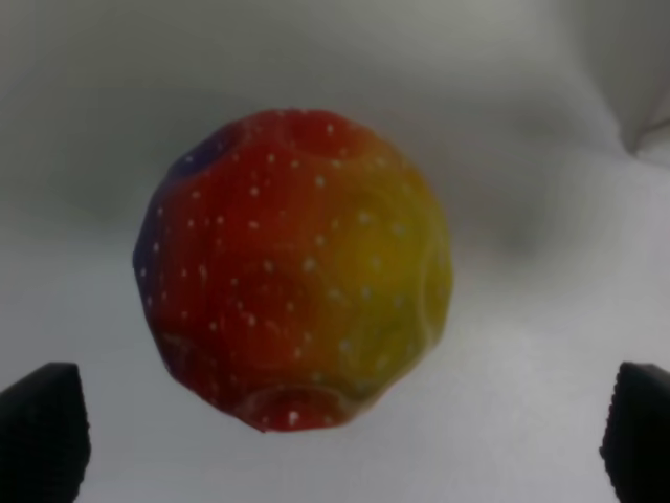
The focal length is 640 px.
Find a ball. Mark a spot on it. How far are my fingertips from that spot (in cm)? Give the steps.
Where the fingertips would meet: pixel (350, 411), depth ≈ 12.0 cm
Ball: pixel (292, 267), depth ≈ 10.5 cm
Forward = object depth − fingertip depth = 10.5 − 12.0 = -1.5 cm
Right of the fingertips ≈ -1.0 cm
Down from the fingertips ≈ -2.7 cm
Distance = √(forward² + right² + down²) = √((-1.5)² + (-1.0)² + (-2.7)²) = 3.2 cm
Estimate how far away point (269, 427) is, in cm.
11.4
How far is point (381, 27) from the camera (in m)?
0.151
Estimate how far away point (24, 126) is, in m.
0.158
